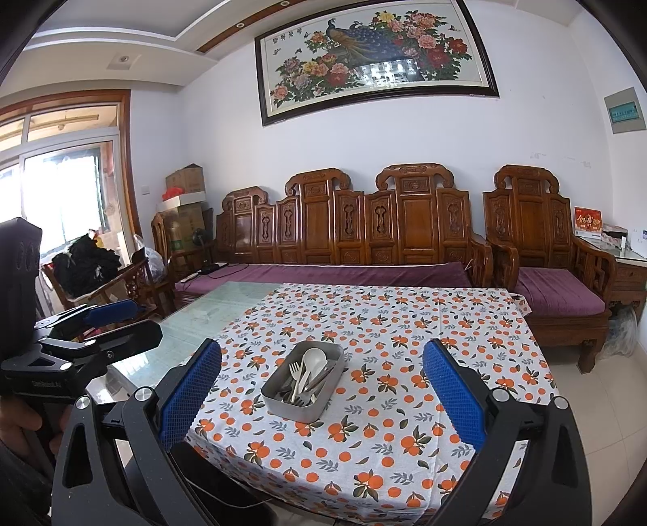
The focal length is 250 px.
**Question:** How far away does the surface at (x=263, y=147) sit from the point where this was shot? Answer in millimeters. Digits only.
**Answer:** 1855

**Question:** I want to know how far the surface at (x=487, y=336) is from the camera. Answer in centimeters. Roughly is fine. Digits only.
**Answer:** 57

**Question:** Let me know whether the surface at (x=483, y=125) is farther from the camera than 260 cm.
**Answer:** no

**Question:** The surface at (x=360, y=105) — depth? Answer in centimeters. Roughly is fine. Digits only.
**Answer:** 145

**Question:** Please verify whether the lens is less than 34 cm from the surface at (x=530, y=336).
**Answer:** no

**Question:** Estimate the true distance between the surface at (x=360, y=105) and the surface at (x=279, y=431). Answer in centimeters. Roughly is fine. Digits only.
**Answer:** 184

